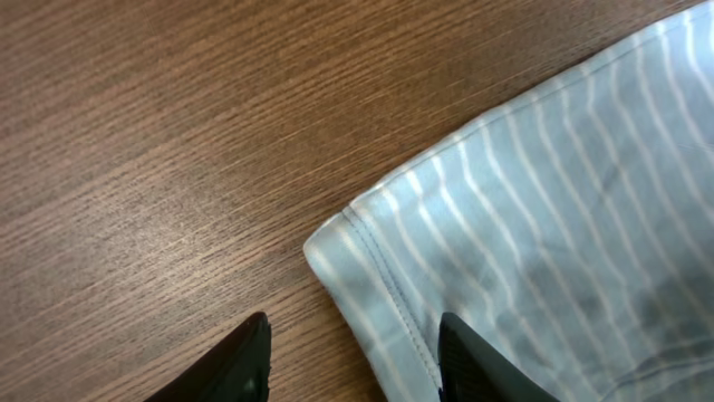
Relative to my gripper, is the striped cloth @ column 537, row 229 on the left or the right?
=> To grasp the striped cloth, the jaws have to slide right.
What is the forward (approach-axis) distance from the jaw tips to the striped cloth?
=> Along the tool axis, the striped cloth sits beyond the tool tip by 1.7 inches.
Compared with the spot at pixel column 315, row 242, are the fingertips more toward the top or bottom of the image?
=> The fingertips are nearer the bottom of the image than the spot at pixel column 315, row 242.
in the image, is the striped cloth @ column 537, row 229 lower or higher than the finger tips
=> The striped cloth @ column 537, row 229 is higher in the image.
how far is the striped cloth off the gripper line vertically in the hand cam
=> From the hand camera's perspective, the striped cloth is offset from the gripper centerline by 0.2 inches up.
